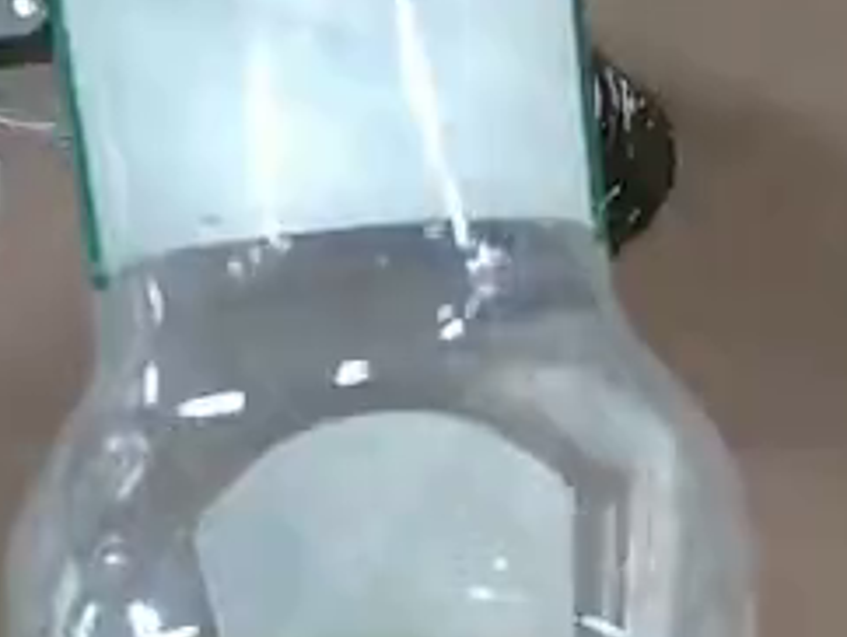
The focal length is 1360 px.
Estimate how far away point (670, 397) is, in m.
0.115
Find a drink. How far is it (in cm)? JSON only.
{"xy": [362, 470], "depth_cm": 10.3}
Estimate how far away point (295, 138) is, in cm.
10.6
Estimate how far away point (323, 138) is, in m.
0.106
